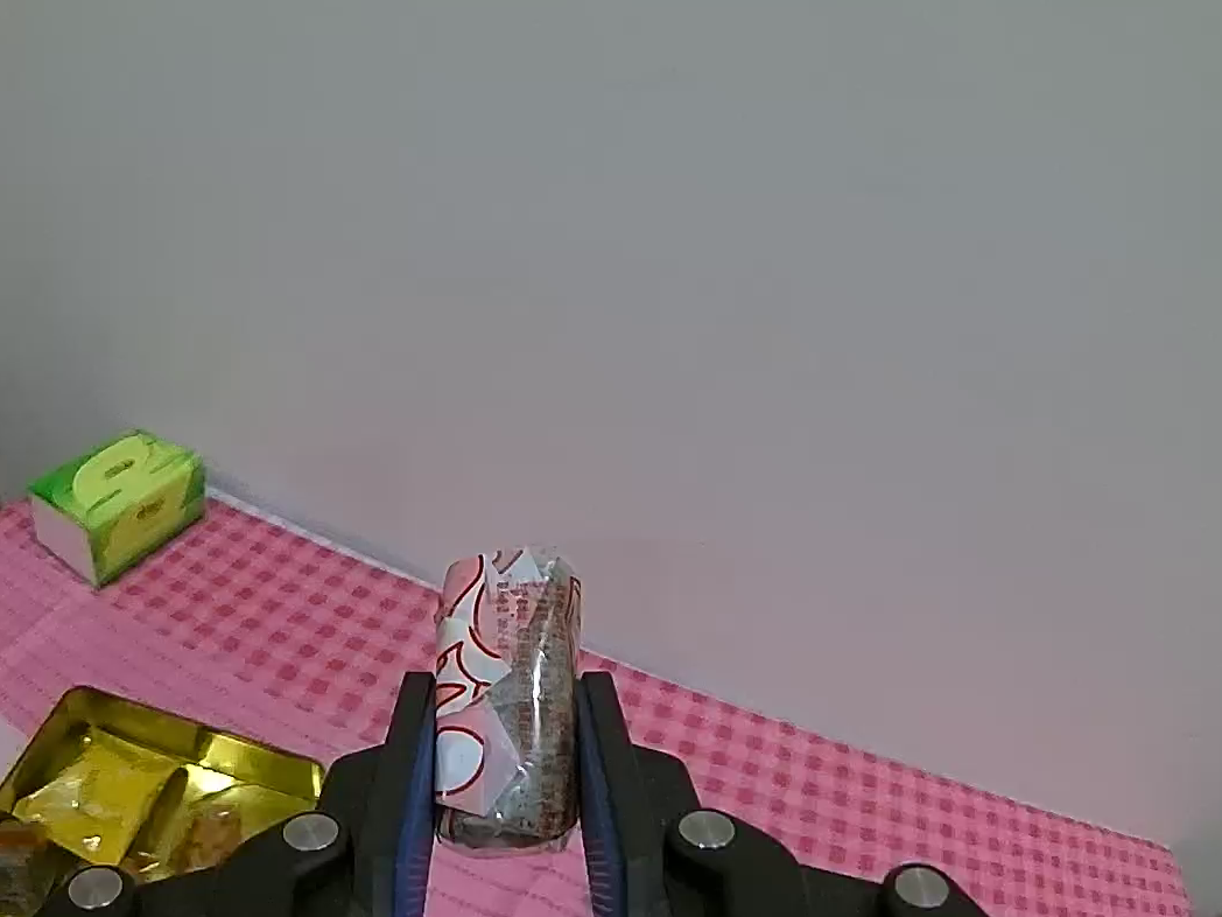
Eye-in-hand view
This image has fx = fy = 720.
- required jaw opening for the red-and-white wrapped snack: 0.8 inches
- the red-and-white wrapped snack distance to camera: 4.2 inches
